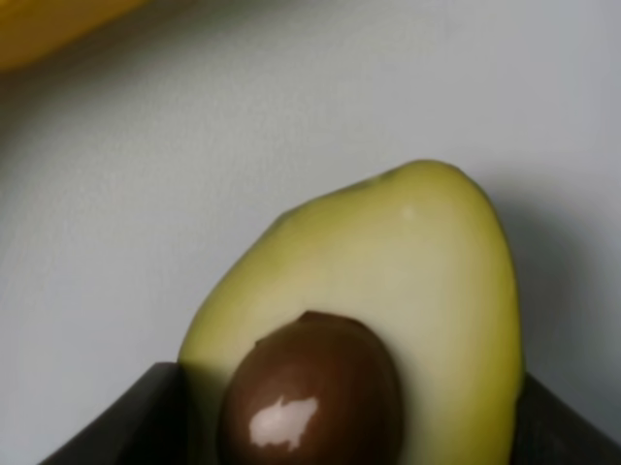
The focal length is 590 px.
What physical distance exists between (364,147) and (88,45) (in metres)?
0.070

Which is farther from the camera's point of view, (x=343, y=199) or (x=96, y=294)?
(x=96, y=294)

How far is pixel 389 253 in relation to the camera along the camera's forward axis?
0.383 ft

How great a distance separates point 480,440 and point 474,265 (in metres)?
0.032

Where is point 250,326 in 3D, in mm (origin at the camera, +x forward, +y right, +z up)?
(121, -13, -19)

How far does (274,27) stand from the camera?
5.46 inches

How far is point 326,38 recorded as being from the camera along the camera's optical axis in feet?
0.454

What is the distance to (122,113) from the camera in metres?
0.147

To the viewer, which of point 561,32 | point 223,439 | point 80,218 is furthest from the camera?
point 80,218

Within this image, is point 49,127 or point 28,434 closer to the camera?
point 49,127

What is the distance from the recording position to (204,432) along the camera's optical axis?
0.118 m

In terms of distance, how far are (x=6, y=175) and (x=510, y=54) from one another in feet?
0.419

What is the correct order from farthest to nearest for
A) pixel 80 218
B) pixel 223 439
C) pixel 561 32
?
pixel 80 218 → pixel 561 32 → pixel 223 439

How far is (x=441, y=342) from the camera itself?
112mm

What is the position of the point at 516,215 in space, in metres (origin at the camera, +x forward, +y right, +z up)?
(0.144, 0.049, 0.004)

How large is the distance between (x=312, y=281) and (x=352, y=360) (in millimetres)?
19

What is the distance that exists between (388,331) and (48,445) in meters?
0.117

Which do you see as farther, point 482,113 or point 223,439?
point 482,113

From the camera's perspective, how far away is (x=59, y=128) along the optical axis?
0.489 feet

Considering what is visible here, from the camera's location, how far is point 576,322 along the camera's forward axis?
149 mm

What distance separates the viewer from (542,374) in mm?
152

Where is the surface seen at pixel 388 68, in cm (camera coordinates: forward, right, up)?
(13.9, 1.8, 3.9)

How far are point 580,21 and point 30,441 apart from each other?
0.183 m
